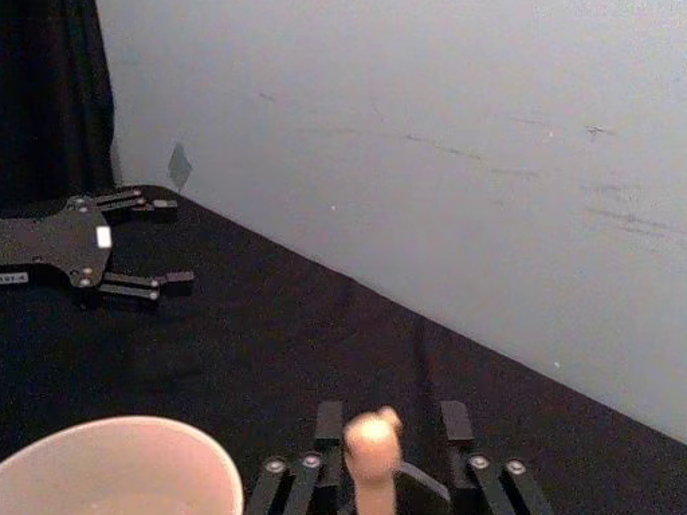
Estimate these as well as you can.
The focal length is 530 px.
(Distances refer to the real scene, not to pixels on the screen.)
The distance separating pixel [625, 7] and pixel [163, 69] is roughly 64.3 centimeters.
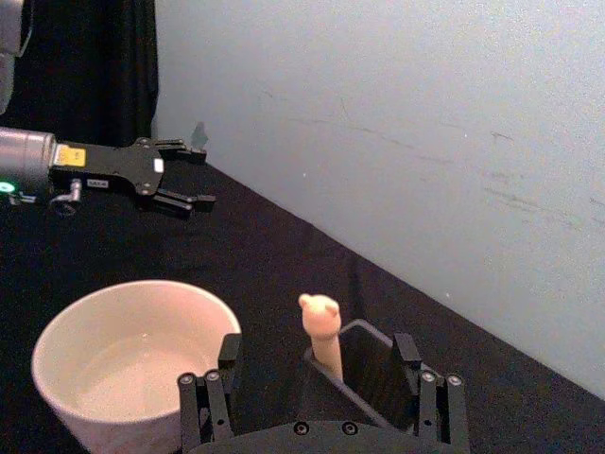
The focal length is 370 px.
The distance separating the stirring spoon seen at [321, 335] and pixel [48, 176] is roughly 30.4 centimeters.
